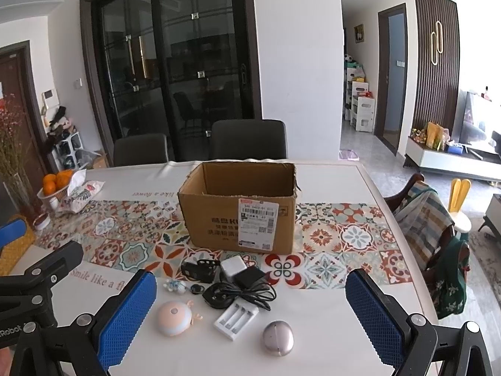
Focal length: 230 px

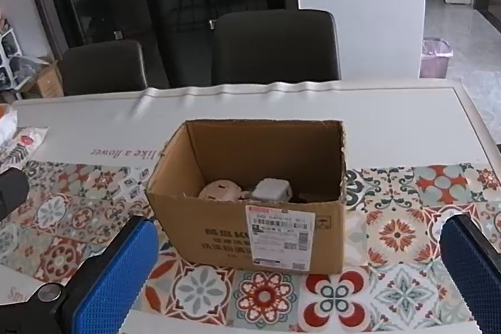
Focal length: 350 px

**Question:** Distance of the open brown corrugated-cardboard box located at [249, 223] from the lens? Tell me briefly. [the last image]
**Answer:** The depth is 38.0 cm.

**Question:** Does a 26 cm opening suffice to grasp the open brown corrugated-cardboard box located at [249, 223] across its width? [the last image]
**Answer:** yep

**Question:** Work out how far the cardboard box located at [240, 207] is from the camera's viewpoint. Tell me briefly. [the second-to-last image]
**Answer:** The depth is 43.2 cm.

